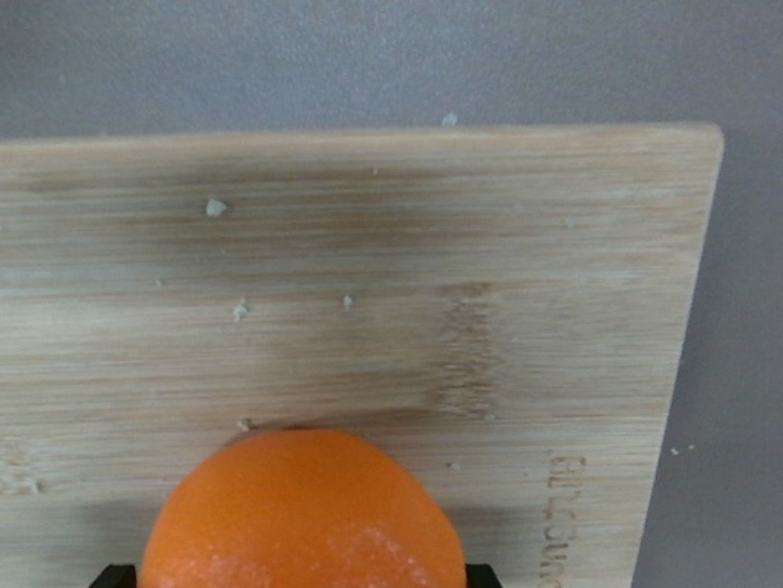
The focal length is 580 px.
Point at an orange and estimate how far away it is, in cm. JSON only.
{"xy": [304, 581], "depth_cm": 11.0}
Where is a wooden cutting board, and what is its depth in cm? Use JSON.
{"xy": [465, 299], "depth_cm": 13.9}
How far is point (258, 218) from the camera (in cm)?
13.1
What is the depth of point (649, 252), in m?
0.14
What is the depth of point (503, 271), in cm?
13.7
